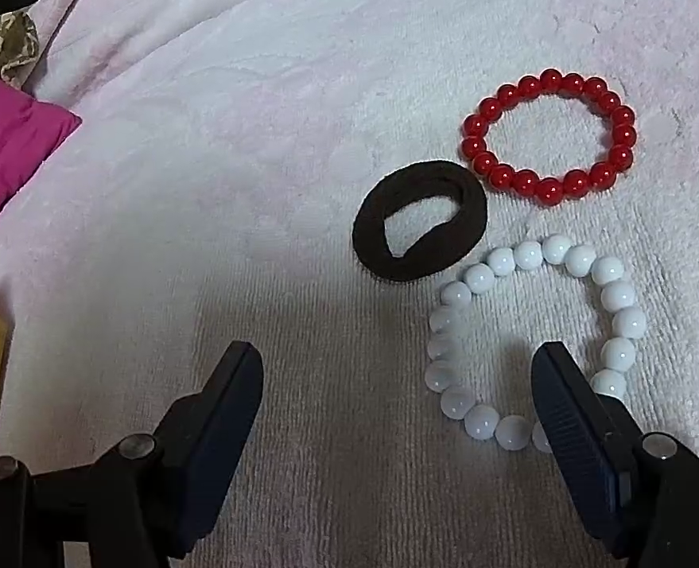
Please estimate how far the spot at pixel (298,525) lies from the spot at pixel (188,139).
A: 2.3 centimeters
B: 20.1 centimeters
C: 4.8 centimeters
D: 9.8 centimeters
B
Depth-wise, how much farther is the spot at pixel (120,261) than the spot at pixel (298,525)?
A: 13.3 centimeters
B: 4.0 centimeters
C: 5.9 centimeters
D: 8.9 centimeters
D
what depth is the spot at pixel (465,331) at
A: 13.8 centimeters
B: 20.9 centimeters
A
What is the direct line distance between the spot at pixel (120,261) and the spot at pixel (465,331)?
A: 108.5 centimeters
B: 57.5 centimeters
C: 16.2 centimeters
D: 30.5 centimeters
C
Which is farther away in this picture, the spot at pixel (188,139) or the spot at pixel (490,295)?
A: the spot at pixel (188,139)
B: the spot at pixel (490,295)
A
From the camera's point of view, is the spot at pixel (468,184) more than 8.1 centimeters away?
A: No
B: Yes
B
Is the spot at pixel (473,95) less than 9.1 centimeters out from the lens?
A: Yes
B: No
B
